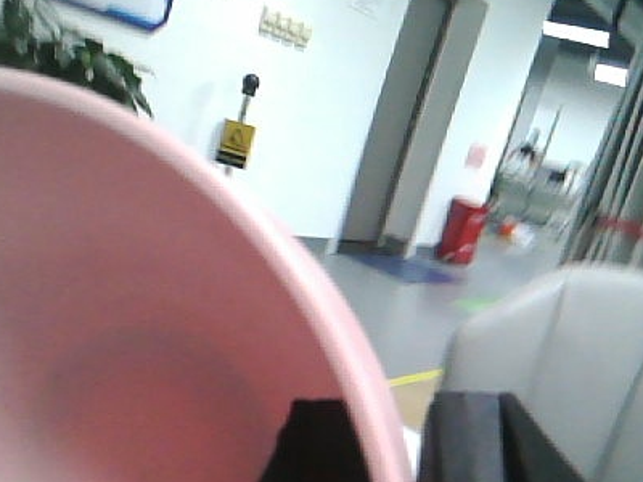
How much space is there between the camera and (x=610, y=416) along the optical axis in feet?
3.49

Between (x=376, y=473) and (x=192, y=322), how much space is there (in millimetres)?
72

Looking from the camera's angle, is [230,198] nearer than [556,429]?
Yes

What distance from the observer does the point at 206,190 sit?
0.365ft

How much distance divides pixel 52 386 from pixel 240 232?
63mm

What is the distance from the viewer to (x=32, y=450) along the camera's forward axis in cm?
16.4

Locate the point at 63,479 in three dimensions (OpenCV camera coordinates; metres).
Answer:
(-0.051, 0.048, 0.164)

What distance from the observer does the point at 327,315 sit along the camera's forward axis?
0.323ft

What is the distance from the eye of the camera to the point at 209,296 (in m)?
0.14

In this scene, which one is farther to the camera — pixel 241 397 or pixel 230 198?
pixel 241 397

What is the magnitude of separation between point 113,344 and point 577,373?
1019mm

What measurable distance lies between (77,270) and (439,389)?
97.7 cm

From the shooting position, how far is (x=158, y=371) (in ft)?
0.52

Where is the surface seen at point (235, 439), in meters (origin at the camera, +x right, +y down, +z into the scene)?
(-0.016, 0.038, 0.155)

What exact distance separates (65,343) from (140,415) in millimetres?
20

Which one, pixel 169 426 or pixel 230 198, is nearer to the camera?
pixel 230 198

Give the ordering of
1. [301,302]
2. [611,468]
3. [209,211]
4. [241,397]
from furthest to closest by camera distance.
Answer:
1. [611,468]
2. [241,397]
3. [209,211]
4. [301,302]

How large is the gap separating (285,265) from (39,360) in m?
0.08

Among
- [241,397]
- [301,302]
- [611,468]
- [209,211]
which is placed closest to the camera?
[301,302]

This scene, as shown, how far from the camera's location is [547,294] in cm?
111.4

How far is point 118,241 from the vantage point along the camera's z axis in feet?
0.47

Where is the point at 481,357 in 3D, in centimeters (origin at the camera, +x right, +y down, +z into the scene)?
(22.1, 16.1, 108.0)

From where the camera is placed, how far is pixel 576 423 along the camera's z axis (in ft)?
3.53
